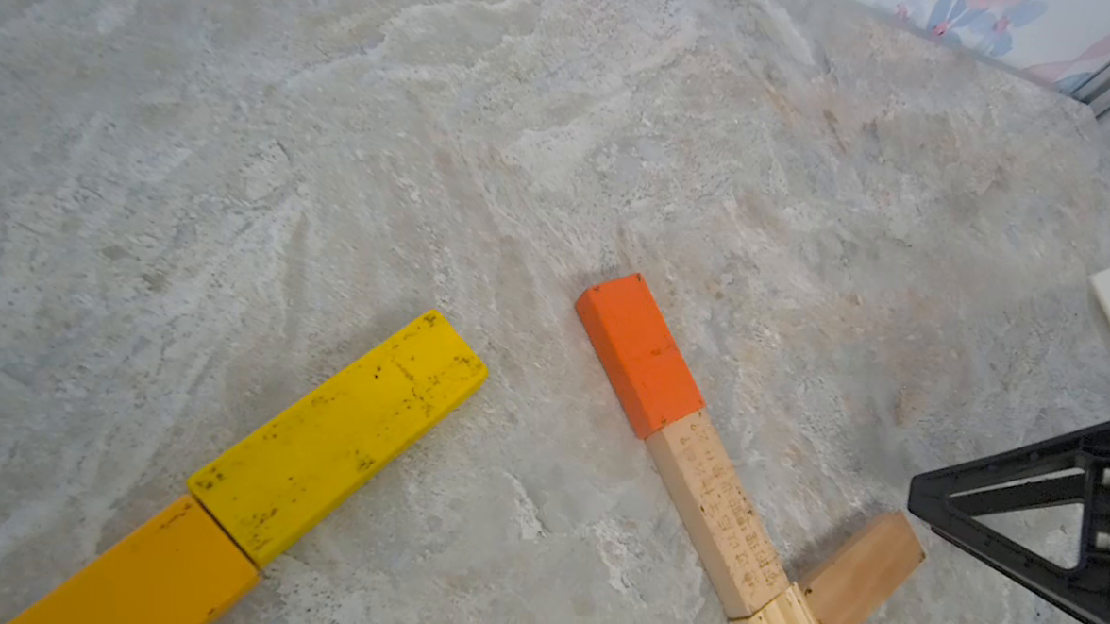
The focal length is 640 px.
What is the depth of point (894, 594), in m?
0.295
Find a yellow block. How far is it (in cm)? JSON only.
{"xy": [336, 431], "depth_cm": 19.4}
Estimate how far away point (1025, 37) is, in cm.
55.5
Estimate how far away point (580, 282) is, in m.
0.271
